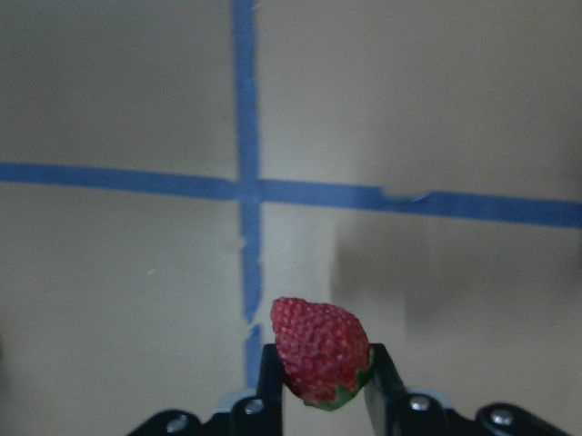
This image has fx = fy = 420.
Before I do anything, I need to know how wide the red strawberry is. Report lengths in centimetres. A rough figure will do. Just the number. 3
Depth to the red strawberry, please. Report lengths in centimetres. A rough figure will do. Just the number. 13
